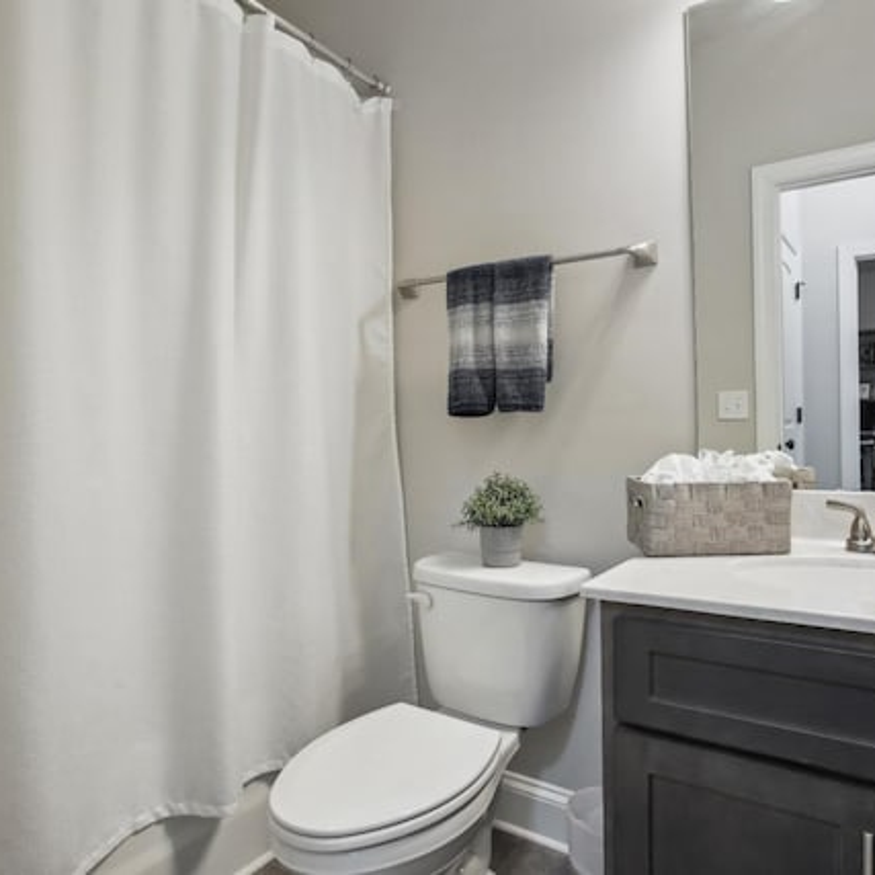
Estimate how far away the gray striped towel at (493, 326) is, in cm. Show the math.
Endpoints: (500, 260), (500, 412)
True size ≈ 37.4 cm
Apparent size = 412 − 260 = 152 px
Focal length ≈ 640 px
Depth = focal length × true size ÷ apparent size = 640 × 37.4 ÷ 152 = 157.5 cm
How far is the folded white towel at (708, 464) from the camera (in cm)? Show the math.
Endpoints: (648, 467), (796, 466)
True size ≈ 29.9 cm
Apparent size = √((796 − 648)² + (467 − 466)²) = 148 px
Depth = focal length × true size ÷ apparent size = 640 × 29.9 ÷ 148 = 129.3 cm
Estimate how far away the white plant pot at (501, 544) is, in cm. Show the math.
Endpoints: (479, 547), (522, 547)
True size ≈ 10.2 cm
Apparent size = 522 − 479 = 43 px
Depth = focal length × true size ÷ apparent size = 640 × 10.2 ÷ 43 = 151.8 cm
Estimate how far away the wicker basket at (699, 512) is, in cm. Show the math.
Endpoints: (626, 516), (790, 520)
True size ≈ 31.8 cm
Apparent size = √((790 − 626)² + (520 − 516)²) = 164 px
Depth = focal length × true size ÷ apparent size = 640 × 31.8 ÷ 164 = 124.1 cm
